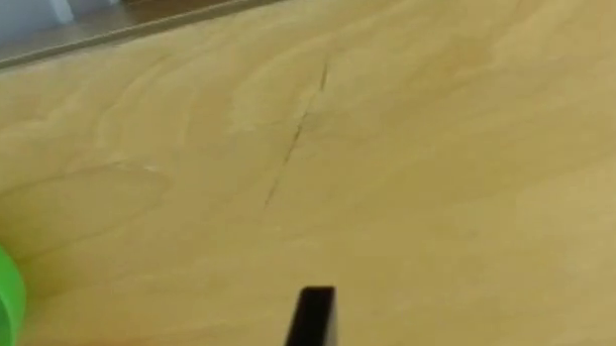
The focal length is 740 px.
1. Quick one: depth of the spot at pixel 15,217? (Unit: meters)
0.487
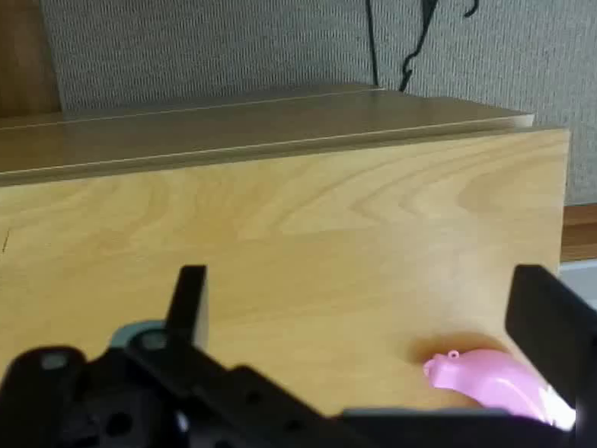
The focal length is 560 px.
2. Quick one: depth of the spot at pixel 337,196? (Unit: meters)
0.468
